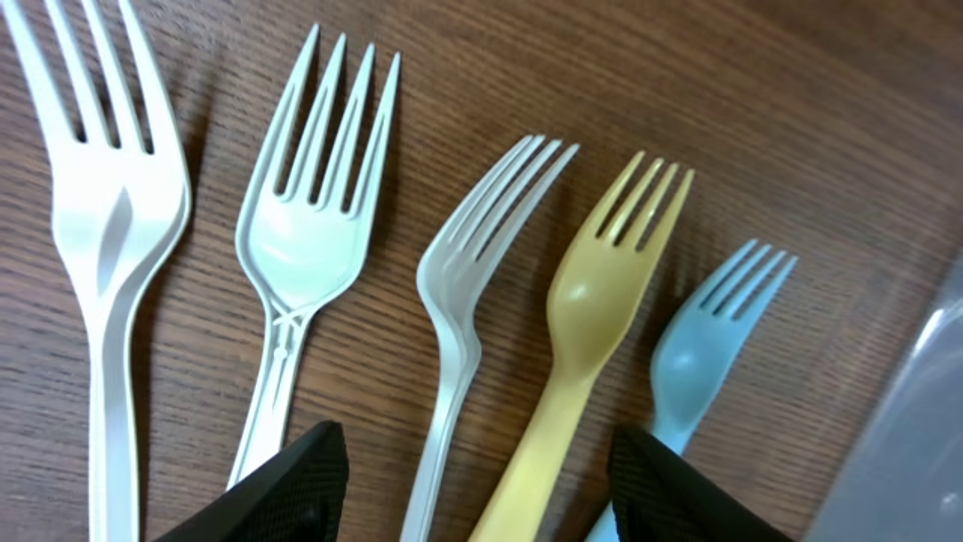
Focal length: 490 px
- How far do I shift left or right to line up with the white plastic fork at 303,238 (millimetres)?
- My estimate is 39 millimetres left.
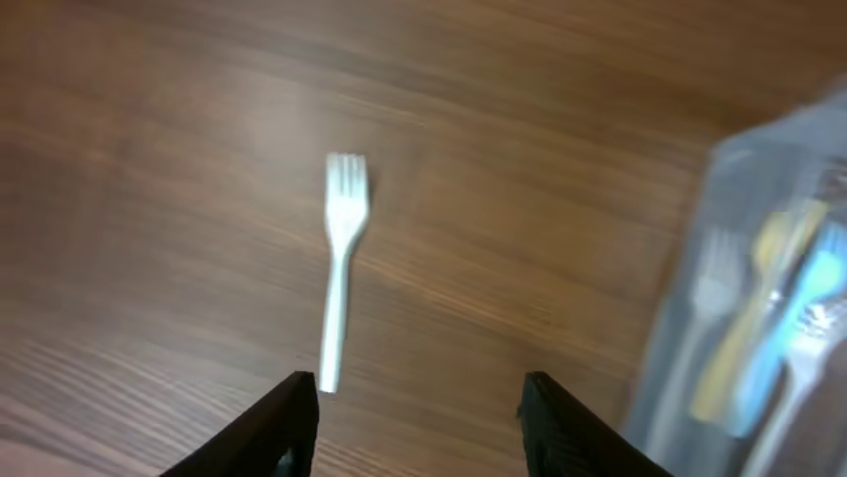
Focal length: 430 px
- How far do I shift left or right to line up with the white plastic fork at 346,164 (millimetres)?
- My estimate is 55 millimetres left.
